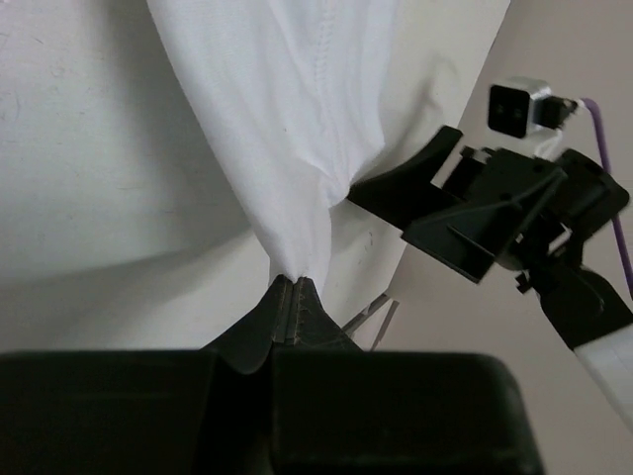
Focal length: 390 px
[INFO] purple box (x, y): no purple box in view
[INFO] farthest of pixel (430, 131) and pixel (496, 350): pixel (496, 350)
[INFO] cloth (x, y): (298, 119)
[INFO] camera-to-pixel (371, 64) distance: 22 centimetres
